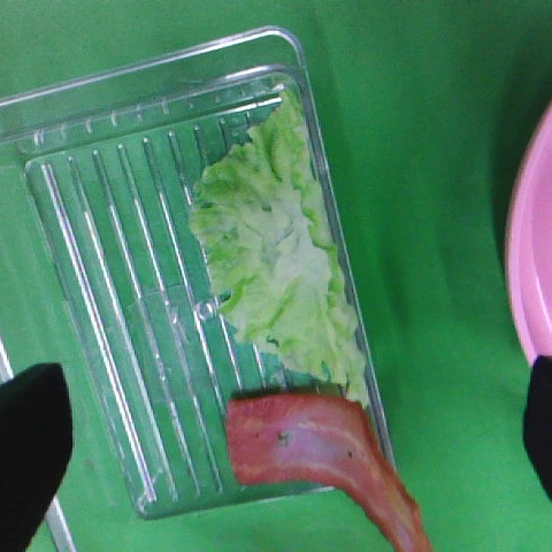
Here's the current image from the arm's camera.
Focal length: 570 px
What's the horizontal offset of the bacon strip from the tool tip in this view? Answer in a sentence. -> Seen from the wrist camera, the bacon strip is offset from the fingertips by 8mm right.
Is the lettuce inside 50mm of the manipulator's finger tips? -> no
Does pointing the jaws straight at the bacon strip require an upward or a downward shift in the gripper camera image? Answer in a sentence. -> In the wrist camera frame, the gripper points at the bacon strip by going down.
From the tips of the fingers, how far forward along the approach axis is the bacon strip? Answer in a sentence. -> Along the gripper's pointing direction, the bacon strip lies ahead of the fingertips by 101mm.
